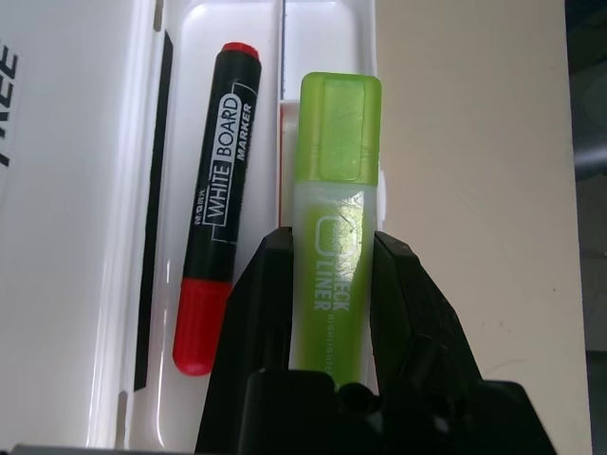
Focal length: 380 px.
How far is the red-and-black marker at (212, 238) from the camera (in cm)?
14.1
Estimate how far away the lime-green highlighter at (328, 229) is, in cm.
11.3
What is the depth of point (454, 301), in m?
0.137
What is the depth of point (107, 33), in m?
0.134
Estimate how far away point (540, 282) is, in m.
0.137
